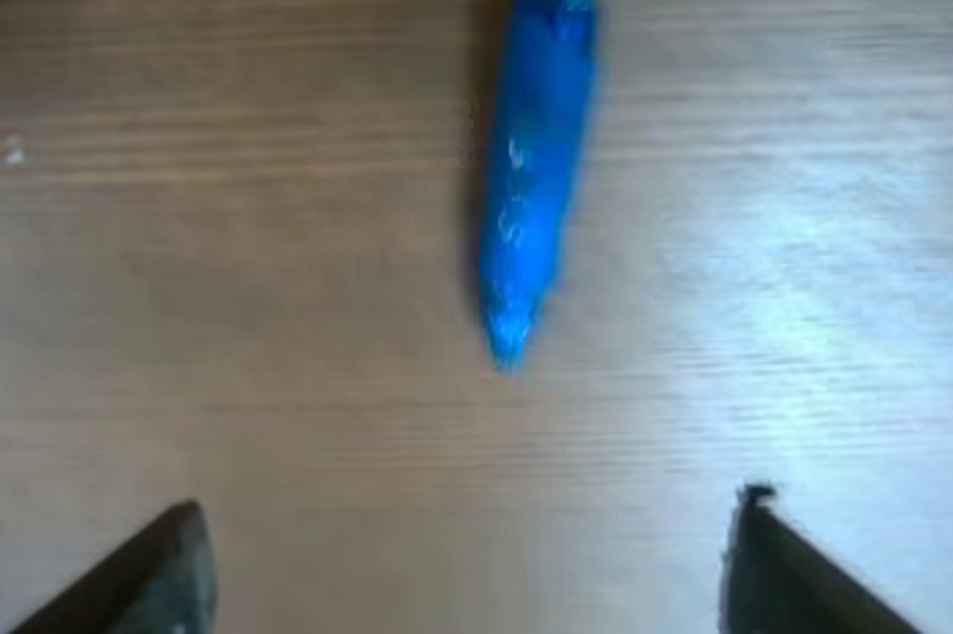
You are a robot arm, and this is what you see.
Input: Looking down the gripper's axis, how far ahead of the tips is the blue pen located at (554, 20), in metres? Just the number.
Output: 0.036
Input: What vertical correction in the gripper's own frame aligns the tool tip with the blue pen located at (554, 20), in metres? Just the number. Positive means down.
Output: -0.049
